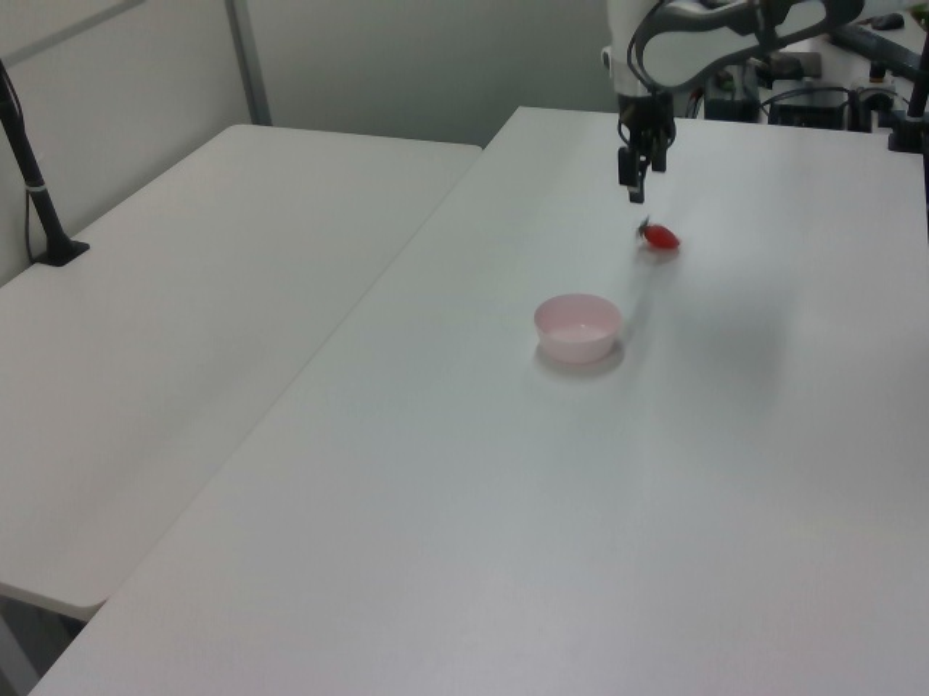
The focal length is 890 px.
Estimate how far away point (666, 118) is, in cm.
122.4
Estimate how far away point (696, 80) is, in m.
1.042
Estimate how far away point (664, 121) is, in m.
1.223
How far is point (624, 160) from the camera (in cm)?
123.6
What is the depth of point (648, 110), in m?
1.206
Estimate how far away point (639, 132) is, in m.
1.231
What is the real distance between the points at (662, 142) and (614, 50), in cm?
18.5
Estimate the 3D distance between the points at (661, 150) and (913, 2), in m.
0.442
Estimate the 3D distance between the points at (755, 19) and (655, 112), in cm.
25.2
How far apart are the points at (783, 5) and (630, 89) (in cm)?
26.7
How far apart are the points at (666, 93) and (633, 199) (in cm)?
16.1
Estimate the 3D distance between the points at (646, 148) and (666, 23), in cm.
25.7
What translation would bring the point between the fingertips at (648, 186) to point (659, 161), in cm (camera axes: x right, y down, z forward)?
2.0, -3.9, 0.9
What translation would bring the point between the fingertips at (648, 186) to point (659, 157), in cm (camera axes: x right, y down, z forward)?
1.8, -4.5, 0.4
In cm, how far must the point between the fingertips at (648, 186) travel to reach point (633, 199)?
5.3
